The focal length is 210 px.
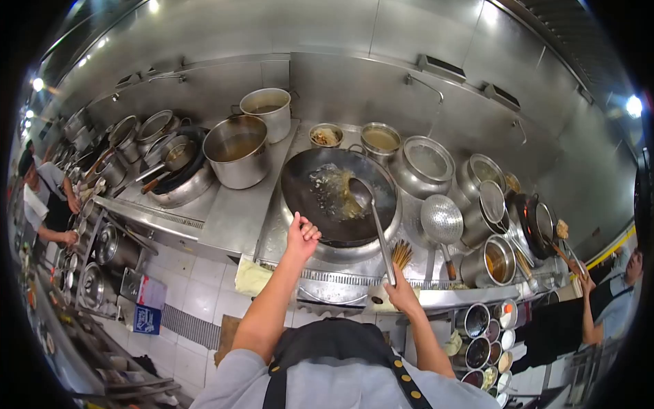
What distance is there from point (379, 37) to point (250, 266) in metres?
1.328

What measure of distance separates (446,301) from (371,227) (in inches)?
19.46

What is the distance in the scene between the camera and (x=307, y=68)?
112.8 cm

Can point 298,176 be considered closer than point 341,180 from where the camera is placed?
Yes

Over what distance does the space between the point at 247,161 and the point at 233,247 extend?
1.225 ft

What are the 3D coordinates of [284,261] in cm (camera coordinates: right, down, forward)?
(-10.6, 14.3, 50.5)

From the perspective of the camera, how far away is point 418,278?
0.834 meters

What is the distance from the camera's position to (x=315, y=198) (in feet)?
2.764

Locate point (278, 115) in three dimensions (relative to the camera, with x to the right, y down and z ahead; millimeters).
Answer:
(-251, -461, 1008)

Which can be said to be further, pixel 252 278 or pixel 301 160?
pixel 301 160

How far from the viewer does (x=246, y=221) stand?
881mm

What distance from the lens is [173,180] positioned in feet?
2.974

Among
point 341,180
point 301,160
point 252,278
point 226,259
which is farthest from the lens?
point 226,259

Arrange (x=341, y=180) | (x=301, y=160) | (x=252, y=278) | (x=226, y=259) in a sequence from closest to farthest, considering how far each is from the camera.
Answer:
(x=252, y=278), (x=301, y=160), (x=341, y=180), (x=226, y=259)

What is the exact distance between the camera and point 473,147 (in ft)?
4.381

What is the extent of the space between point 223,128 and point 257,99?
1.193ft

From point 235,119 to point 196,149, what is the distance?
335mm

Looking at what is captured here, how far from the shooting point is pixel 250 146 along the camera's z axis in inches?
40.67

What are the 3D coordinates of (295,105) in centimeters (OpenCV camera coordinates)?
(-21.6, -67.3, 132.1)

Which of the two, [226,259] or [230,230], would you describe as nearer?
[230,230]

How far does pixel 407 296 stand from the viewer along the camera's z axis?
46.9 centimetres

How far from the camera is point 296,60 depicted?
1.106 metres

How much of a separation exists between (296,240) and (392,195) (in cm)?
49.5
